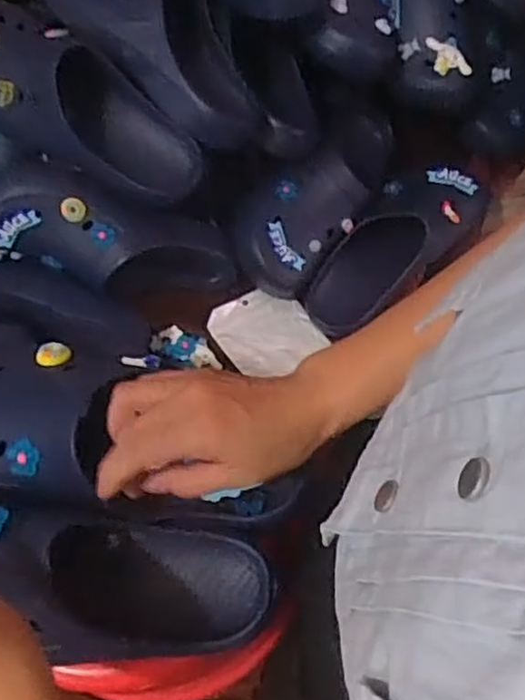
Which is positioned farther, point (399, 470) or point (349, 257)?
point (349, 257)

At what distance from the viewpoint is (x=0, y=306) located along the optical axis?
80.5 centimetres

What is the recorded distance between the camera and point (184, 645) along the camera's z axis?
1.523 ft

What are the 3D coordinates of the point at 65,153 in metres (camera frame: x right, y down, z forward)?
(-0.209, -0.209, 0.779)

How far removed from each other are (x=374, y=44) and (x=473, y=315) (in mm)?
654

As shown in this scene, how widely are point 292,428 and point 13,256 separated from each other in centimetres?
52.4

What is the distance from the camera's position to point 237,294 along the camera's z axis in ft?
2.924

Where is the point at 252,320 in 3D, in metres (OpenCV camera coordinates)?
(-0.012, -0.036, 0.879)

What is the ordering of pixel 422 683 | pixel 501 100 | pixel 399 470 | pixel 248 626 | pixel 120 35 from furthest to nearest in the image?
pixel 501 100
pixel 120 35
pixel 248 626
pixel 399 470
pixel 422 683

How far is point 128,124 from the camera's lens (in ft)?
2.498

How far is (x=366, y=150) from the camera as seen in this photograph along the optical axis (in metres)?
0.977

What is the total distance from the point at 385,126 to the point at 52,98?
0.426 metres

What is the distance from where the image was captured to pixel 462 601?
0.694 ft

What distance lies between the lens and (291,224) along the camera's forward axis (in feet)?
2.834

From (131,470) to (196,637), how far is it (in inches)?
5.46

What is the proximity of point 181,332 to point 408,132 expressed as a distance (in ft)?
1.340

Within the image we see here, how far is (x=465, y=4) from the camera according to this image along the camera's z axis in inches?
33.27

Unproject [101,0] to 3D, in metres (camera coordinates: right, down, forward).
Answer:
(-0.166, -0.362, 0.758)

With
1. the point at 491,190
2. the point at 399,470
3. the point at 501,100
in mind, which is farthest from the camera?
the point at 491,190

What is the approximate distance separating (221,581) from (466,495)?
1.034 ft

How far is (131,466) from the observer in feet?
1.315

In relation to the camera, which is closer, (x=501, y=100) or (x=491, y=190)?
(x=501, y=100)

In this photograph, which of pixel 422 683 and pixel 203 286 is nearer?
pixel 422 683
